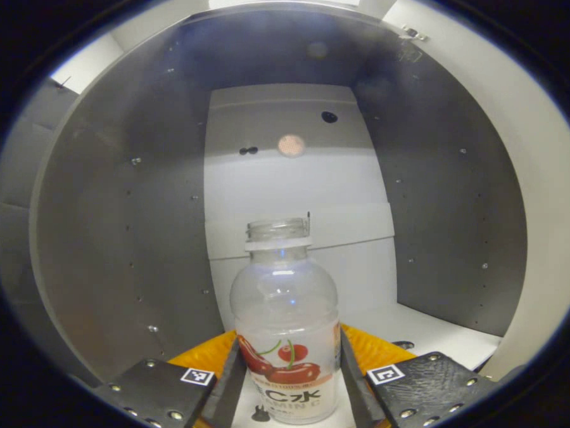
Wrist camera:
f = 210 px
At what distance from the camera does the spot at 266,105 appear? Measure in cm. Approximately 40.0 centimeters.
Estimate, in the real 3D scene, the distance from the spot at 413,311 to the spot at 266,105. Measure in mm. 572 millimeters or so.
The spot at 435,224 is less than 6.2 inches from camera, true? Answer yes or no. no
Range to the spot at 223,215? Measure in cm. I'd say 35.8 centimeters.
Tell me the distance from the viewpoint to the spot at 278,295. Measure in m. About 0.089 meters.
